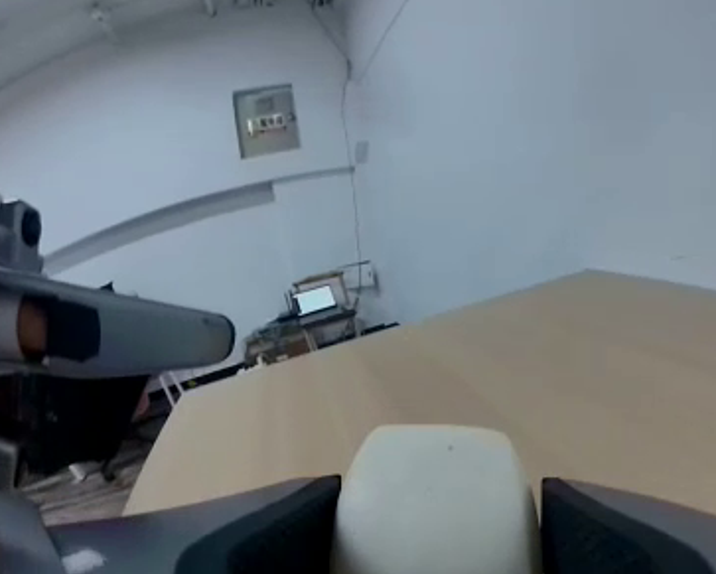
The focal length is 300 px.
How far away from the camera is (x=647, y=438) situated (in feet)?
0.457

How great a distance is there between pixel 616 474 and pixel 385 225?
183.9cm

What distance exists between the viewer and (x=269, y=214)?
7.139 ft

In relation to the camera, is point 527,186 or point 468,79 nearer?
point 527,186

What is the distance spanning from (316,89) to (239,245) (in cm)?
119.9

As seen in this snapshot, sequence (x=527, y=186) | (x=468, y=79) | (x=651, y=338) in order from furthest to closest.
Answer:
(x=468, y=79) → (x=527, y=186) → (x=651, y=338)

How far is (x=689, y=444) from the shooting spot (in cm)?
11.3

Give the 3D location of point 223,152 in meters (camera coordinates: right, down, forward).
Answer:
(-0.920, -0.900, 2.014)

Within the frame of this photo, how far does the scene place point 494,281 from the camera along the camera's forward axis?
1040 millimetres

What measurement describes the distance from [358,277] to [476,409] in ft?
6.566

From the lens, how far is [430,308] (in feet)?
5.214

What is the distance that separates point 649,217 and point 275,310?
7.339ft

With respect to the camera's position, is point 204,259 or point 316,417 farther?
point 204,259

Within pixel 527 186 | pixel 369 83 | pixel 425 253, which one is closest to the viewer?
pixel 527 186

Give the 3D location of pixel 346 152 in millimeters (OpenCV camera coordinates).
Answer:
(-112, -959, 2163)

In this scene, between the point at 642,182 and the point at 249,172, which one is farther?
the point at 249,172

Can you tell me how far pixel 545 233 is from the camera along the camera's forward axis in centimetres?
75.4

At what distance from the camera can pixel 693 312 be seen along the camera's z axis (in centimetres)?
27.5

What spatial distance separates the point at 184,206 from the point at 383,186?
1357mm

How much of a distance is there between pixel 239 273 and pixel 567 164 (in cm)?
208.4

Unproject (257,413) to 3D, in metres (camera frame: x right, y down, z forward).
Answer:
(-0.135, 0.156, 0.371)

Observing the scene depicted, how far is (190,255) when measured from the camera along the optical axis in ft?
6.936

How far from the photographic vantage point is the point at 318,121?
2.094 meters
